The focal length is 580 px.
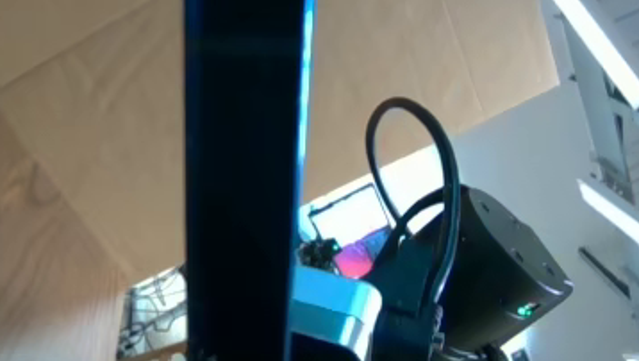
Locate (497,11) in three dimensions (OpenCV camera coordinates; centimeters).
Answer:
(25.4, -24.6, 89.5)

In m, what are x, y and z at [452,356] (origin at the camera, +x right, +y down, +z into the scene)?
(0.059, 0.080, 0.273)

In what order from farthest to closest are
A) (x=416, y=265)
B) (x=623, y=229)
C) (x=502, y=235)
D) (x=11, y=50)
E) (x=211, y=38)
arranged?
(x=623, y=229)
(x=11, y=50)
(x=502, y=235)
(x=416, y=265)
(x=211, y=38)

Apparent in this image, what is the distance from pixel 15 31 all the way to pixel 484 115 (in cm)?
73.2

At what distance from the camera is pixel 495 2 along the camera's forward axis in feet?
2.913

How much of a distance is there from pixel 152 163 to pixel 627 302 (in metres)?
4.594

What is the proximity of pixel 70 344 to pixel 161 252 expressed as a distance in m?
0.293

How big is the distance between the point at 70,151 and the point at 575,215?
3978 mm

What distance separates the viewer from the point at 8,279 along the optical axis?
0.669 metres

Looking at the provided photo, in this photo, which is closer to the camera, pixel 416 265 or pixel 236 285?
pixel 236 285

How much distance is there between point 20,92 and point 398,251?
77.1cm

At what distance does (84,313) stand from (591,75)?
3629mm

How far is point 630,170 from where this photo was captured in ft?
12.786

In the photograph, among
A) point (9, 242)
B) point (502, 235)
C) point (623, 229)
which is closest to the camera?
point (502, 235)

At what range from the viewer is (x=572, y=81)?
378.2 centimetres

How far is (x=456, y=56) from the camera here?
919 mm

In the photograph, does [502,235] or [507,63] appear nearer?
[502,235]

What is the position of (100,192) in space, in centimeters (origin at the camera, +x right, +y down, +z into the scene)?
(-36.7, 1.9, 93.0)

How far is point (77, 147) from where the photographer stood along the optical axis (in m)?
0.886

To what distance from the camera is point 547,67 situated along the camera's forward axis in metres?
0.954

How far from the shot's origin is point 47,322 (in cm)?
70.7

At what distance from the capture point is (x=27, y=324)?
669mm

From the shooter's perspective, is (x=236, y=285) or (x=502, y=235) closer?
(x=236, y=285)
